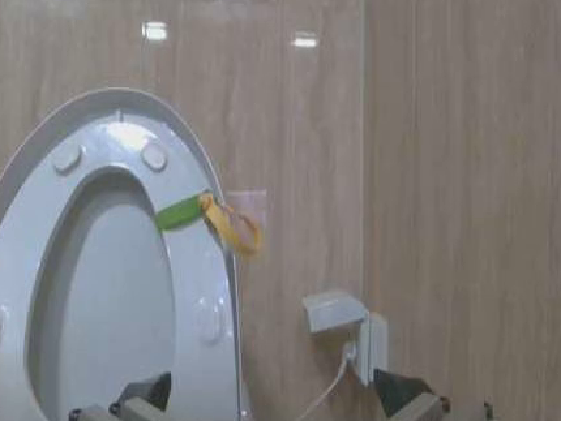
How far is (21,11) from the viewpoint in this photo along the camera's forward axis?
883mm

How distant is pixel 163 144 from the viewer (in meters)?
0.645

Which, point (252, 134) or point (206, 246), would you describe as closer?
point (206, 246)

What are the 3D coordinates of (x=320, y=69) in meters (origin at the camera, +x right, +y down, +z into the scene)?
(0.086, -0.235, 0.972)

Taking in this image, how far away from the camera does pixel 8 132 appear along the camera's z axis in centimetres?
88.3

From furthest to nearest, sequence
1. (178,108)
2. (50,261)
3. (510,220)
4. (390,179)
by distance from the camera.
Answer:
(178,108)
(390,179)
(50,261)
(510,220)

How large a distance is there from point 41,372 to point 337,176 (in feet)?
2.170

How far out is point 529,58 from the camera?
46.6 centimetres

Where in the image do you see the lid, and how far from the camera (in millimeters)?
(98, 290), 618 millimeters

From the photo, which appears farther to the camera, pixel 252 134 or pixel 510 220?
pixel 252 134

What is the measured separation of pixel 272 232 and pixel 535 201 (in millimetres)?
576

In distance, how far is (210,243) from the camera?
60.2 centimetres

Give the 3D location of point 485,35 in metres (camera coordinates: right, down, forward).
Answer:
(0.249, -0.159, 0.541)

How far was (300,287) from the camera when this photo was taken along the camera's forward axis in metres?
0.960

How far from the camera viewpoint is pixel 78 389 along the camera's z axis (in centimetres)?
58.6

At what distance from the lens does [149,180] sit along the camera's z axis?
2.045ft

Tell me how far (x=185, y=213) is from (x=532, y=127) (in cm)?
43.0

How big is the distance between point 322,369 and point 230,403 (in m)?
0.432
